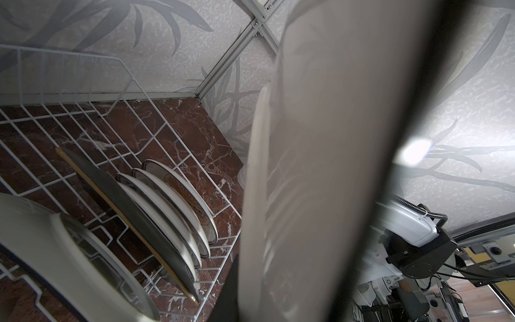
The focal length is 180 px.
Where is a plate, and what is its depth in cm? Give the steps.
Pixel: (151, 165)
Edge pixels: (151, 159), (217, 233)
Size in the image = √((217 - 151)² + (233 - 159)²) = 99 px
Physical size ≈ 16.0 cm
Depth = focal length × physical size / size in the image = 180 × 16.0 / 99 = 29.1 cm
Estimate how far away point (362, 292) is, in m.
0.066
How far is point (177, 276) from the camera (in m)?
0.085
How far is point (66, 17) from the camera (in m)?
0.304
